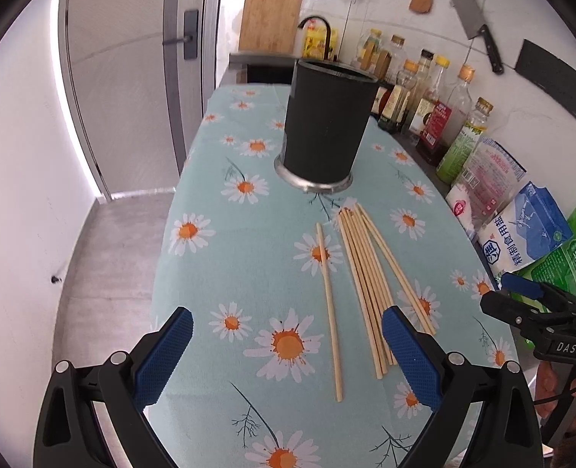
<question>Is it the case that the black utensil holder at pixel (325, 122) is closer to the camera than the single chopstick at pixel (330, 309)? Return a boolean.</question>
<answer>False</answer>
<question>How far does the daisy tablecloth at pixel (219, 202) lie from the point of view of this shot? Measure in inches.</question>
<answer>That's 11.0 inches.</answer>
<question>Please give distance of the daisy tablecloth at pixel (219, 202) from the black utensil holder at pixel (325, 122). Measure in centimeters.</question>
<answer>Estimated: 15.8 centimeters.</answer>
